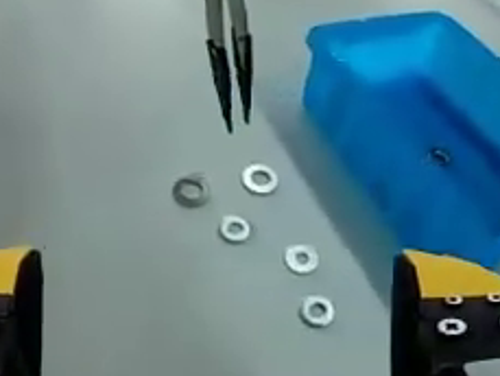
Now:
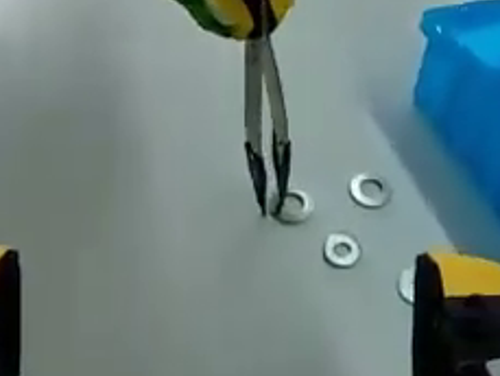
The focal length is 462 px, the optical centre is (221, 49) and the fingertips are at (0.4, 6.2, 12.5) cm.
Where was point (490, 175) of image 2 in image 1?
[367, 168]
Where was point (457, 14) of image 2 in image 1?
[344, 30]
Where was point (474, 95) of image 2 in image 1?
[355, 103]
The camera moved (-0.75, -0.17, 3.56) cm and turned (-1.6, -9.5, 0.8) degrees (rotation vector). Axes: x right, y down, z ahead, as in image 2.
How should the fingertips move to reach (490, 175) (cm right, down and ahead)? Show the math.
Match in image 1: (367, 168)
Lens distortion: too large to triangulate
Depth by eye ≈ 17.9 cm
Right of the camera ≈ 12.2 cm
Down from the camera ≈ 5.8 cm
From the fingertips = (right, down, depth) - fingertips = (12.2, 5.8, 17.9) - (0.4, 6.2, 12.5) = (11.8, -0.4, 5.4) cm
Would the fingertips close on that exact spot? no
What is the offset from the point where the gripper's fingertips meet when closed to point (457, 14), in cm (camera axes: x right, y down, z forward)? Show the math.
Match in image 1: (344, 30)
Lens distortion: too large to triangulate
Depth by eye ≈ 22.0 cm
Right of the camera ≈ 12.4 cm
Down from the camera ≈ -1.8 cm
From the fingertips = (right, down, depth) - fingertips = (12.4, -1.8, 22.0) - (0.4, 6.2, 12.5) = (12.0, -8.0, 9.5) cm
Would the fingertips close on that exact spot? no
